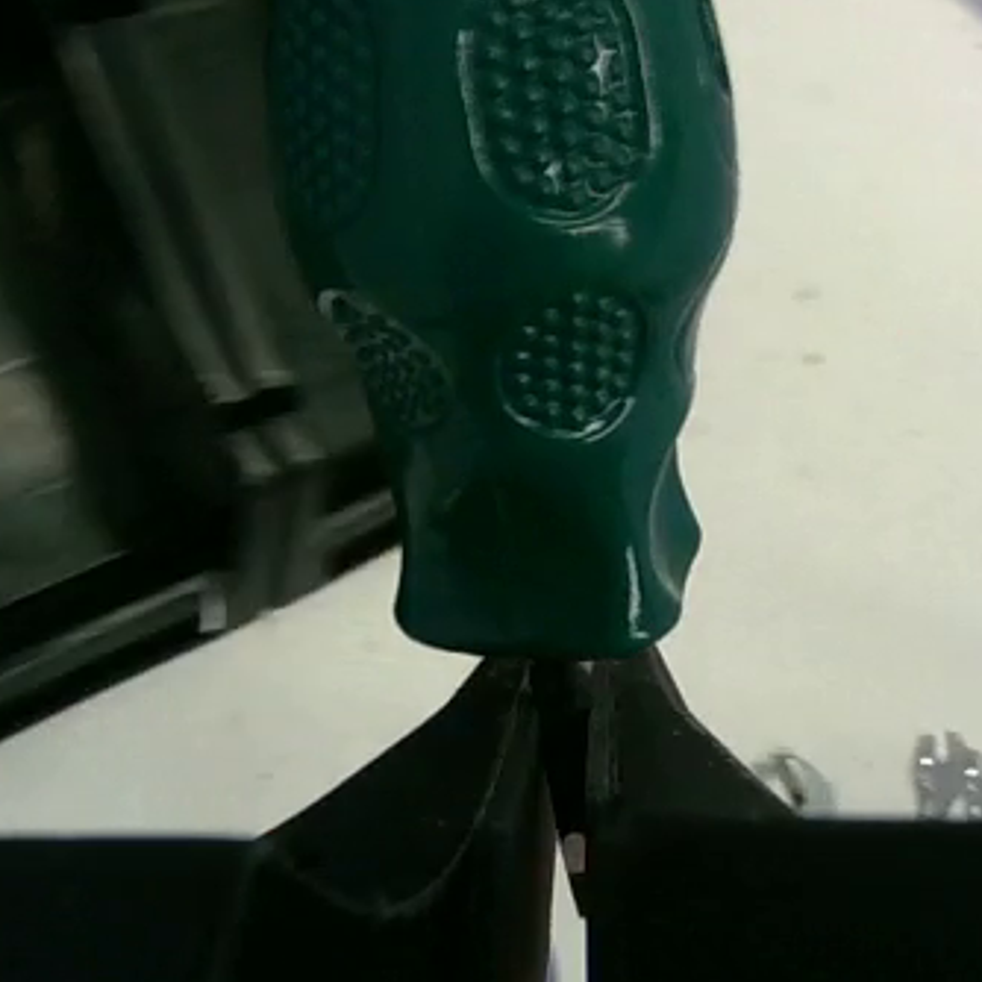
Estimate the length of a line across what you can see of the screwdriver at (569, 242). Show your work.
Actual size ≈ 3.5 cm
Edges: (297, 260), (729, 232)
Apparent size = sqrt((729 - 297)^2 + (260 - 232)^2) = 433 px
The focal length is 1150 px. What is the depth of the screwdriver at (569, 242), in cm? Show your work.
Distance = focal length * actual size / apparent size = 1150 * 3.5 / 433 = 9.3 cm
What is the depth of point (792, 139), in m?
0.474
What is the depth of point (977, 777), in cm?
52.8
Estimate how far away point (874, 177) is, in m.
0.504
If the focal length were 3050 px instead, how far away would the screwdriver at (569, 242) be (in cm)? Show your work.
Distance = focal length * actual size / apparent size = 3050 * 3.5 / 433 = 24.7 cm
